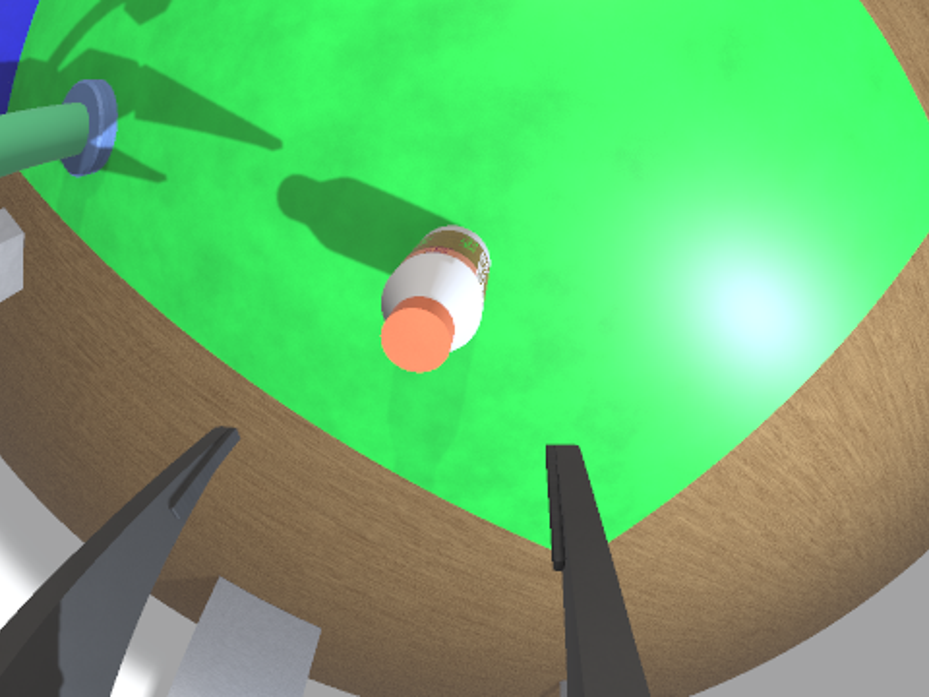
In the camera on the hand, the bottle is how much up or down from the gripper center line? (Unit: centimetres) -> up: 1.4 centimeters
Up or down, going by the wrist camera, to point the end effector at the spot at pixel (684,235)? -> up
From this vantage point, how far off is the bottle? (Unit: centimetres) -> ~17.5 centimeters
